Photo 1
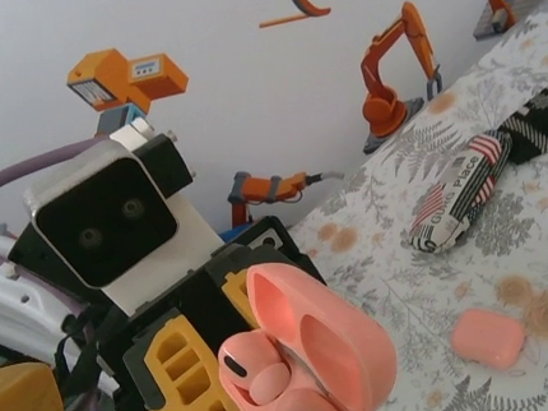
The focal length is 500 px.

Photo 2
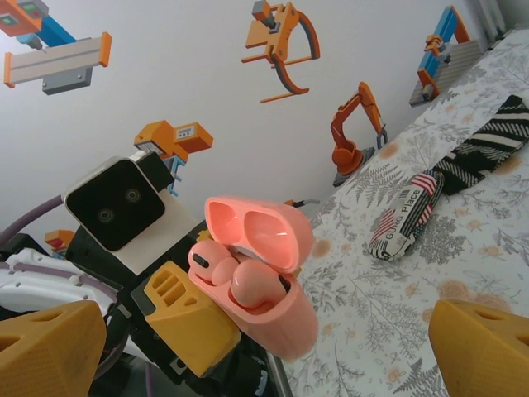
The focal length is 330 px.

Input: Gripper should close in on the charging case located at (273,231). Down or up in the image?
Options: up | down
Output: up
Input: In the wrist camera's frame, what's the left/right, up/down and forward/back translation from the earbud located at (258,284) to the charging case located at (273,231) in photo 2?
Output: 0.5 cm to the right, then 1.6 cm up, then 0.7 cm forward
